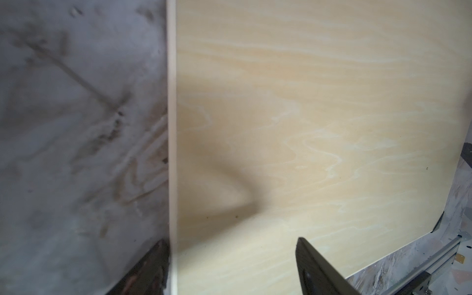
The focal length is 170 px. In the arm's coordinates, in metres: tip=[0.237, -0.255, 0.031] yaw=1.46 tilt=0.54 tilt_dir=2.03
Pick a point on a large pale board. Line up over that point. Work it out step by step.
Large pale board: at (323, 118)
Going straight down, the gripper lands at: (223, 228)
Error right in the picture ≈ 0.076 m
Error up in the picture ≈ 0.066 m
Picture right, in the arm's axes = (cos(yaw), sin(yaw)) = (cos(1.46), sin(1.46)) = (0.111, 0.994)
Picture up, in the arm's axes = (-sin(yaw), cos(yaw)) = (-0.994, 0.111)
Move = error right × picture right + error up × picture up = 0.076 × (0.111, 0.994) + 0.066 × (-0.994, 0.111) = (-0.057, 0.083) m
New position = tip + move = (0.237, -0.255) + (-0.057, 0.083) = (0.180, -0.172) m
Length of the move = √((-0.057)² + 0.083²) = 0.101 m
Lined up already (within 0.02 m)? 0.101 ≥ 0.02, so no
